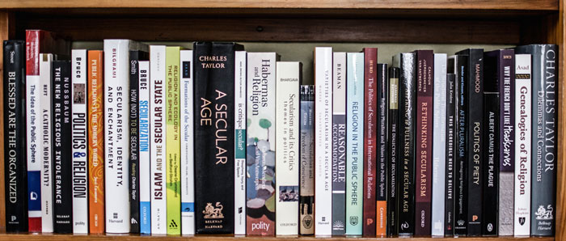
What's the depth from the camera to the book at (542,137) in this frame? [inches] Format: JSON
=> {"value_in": 41.4}
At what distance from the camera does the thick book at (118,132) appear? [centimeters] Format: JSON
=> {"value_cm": 105.5}
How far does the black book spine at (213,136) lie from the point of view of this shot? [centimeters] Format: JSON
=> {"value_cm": 105.3}
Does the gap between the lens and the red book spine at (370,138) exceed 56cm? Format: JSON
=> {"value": true}
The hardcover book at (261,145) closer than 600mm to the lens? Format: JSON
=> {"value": false}
